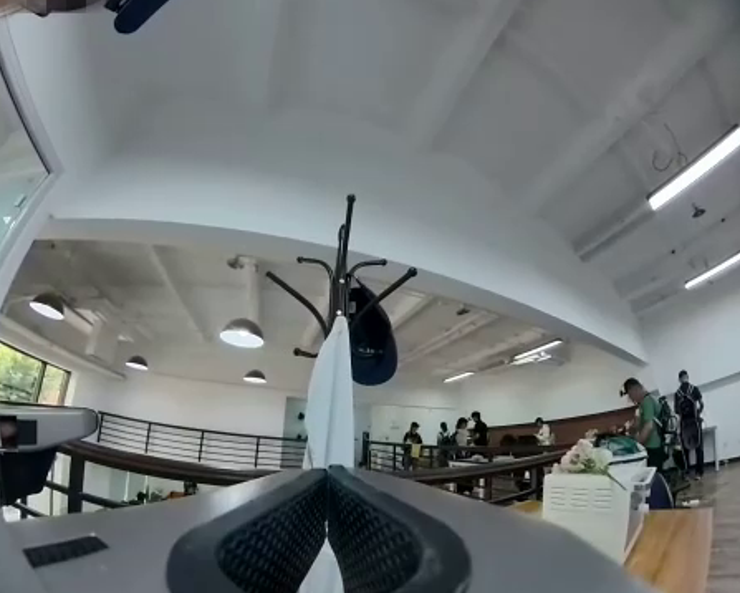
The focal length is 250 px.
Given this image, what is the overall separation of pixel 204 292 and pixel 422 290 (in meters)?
3.87

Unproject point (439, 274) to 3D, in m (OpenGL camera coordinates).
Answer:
(0.448, 0.148, -1.638)

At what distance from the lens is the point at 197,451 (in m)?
4.17

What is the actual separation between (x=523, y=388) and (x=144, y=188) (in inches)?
280.96

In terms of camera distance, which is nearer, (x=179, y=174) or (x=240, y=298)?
(x=179, y=174)

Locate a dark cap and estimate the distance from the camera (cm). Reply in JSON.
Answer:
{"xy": [373, 340], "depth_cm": 65.6}

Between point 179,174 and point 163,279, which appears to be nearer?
point 179,174

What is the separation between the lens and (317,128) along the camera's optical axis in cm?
202.7

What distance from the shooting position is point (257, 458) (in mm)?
4615

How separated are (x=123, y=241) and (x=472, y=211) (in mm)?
2697

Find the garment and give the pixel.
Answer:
(331, 401)

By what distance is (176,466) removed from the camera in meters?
0.63

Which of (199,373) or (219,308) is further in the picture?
(199,373)

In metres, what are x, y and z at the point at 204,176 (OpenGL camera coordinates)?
(-0.998, 0.802, -1.337)

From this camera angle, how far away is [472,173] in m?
2.64

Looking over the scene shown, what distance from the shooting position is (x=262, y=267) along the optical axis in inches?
150.08

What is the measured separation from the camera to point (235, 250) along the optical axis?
51.80 inches

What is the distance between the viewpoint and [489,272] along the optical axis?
1.91 meters

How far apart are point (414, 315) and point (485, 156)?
2.81 metres
